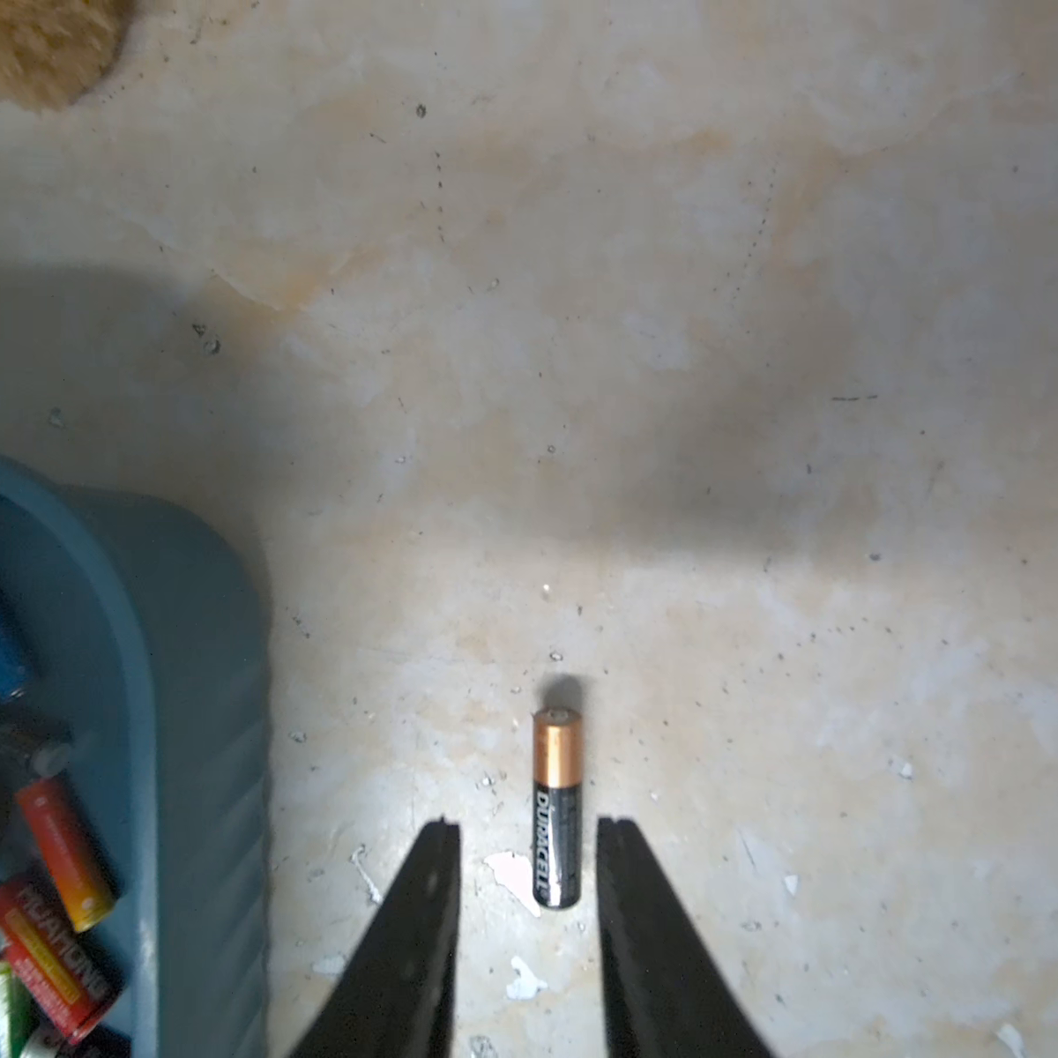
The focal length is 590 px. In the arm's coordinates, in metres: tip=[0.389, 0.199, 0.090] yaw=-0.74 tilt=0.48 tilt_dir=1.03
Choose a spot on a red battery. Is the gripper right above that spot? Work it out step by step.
Red battery: pixel (22, 920)
Going straight down, the gripper lands at: (542, 723)
Error right in the picture ≈ -0.152 m
Error up in the picture ≈ -0.059 m
Picture right, in the arm's axes = (cos(yaw), sin(yaw)) = (cos(-0.74), sin(-0.74)) = (0.738, -0.674)
Picture up, in the arm's axes = (-sin(yaw), cos(yaw)) = (0.674, 0.738)
Move = error right × picture right + error up × picture up = -0.152 × (0.738, -0.674) + (-0.059) × (0.674, 0.738) = (-0.152, 0.059) m
New position = tip + move = (0.389, 0.199) + (-0.152, 0.059) = (0.237, 0.258) m
Distance to move = √((-0.152)² + 0.059²) = 0.163 m
Lined up (within 0.02 m)? 0.163 ≥ 0.02, so no
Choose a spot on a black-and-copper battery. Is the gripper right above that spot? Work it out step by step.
Black-and-copper battery: pixel (557, 725)
Going straight down, the gripper lands at: (542, 723)
Error right in the picture ≈ 0.004 m
Error up in the picture ≈ 0.000 m
Picture right, in the arm's axes = (cos(yaw), sin(yaw)) = (cos(-0.74), sin(-0.74)) = (0.738, -0.674)
Picture up, in the arm's axes = (-sin(yaw), cos(yaw)) = (0.674, 0.738)
Move = error right × picture right + error up × picture up = 0.004 × (0.738, -0.674) + 0.000 × (0.674, 0.738) = (0.003, -0.003) m
New position = tip + move = (0.389, 0.199) + (0.003, -0.003) = (0.392, 0.196) m
Distance to move = √(0.003² + (-0.003)²) = 0.004 m
Lined up (within 0.02 m)? 0.004 < 0.02, so yes
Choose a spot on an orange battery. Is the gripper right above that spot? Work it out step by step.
Orange battery: pixel (46, 802)
Going straight down, the gripper lands at: (542, 723)
Error right in the picture ≈ -0.145 m
Error up in the picture ≈ -0.027 m
Picture right, in the arm's axes = (cos(yaw), sin(yaw)) = (cos(-0.74), sin(-0.74)) = (0.738, -0.674)
Picture up, in the arm's axes = (-sin(yaw), cos(yaw)) = (0.674, 0.738)
Move = error right × picture right + error up × picture up = -0.145 × (0.738, -0.674) + (-0.027) × (0.674, 0.738) = (-0.125, 0.078) m
New position = tip + move = (0.389, 0.199) + (-0.125, 0.078) = (0.264, 0.277) m
Distance to move = √((-0.125)² + 0.078²) = 0.147 m
Lined up (within 0.02 m)? 0.147 ≥ 0.02, so no
